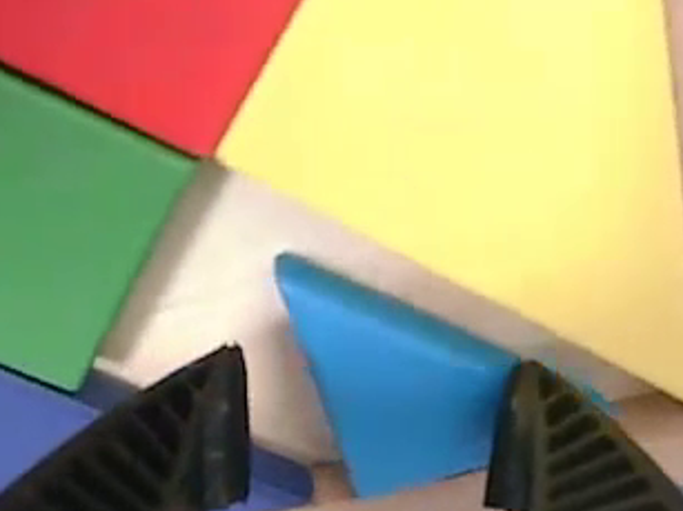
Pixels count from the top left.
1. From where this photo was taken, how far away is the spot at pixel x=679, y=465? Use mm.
about 130 mm
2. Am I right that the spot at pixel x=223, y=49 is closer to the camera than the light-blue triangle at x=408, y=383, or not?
yes
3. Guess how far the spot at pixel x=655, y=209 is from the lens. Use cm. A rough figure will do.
about 11 cm
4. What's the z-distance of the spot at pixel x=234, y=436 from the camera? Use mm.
about 115 mm
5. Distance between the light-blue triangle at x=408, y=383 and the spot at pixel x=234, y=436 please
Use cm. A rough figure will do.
about 2 cm
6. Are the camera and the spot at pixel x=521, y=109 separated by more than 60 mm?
yes
